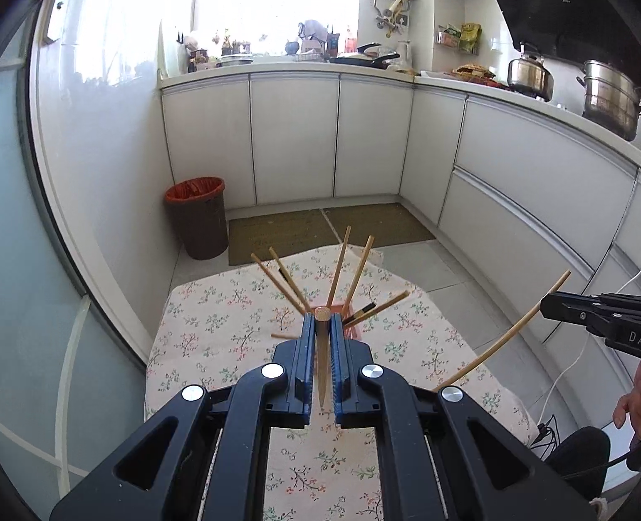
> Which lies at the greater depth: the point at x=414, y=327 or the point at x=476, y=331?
point at x=476, y=331
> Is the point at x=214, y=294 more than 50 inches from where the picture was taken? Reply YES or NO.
NO
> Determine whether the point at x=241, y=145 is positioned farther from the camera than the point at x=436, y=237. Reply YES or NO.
NO
